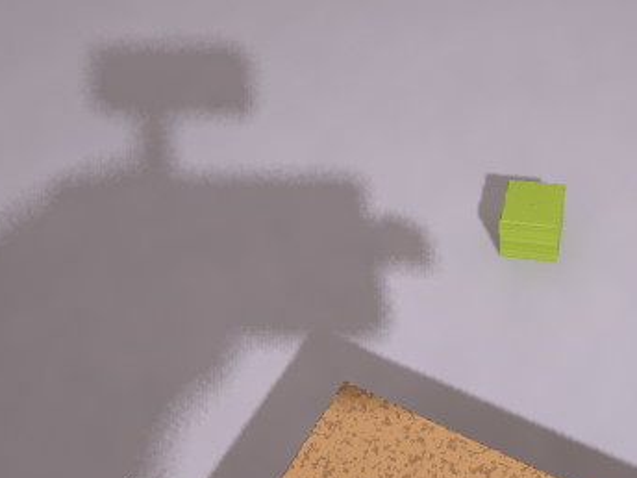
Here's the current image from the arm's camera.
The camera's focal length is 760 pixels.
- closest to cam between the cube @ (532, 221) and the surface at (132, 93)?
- I'd say the cube @ (532, 221).
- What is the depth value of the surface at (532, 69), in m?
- Maybe 0.507m.
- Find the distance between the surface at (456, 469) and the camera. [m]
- I'd say 0.273m.
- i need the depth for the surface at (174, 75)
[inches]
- Its depth is about 23.0in.
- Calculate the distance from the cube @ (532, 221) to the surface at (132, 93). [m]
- That's roughly 0.324m.
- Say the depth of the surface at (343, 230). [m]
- The surface at (343, 230) sits about 0.452m away.
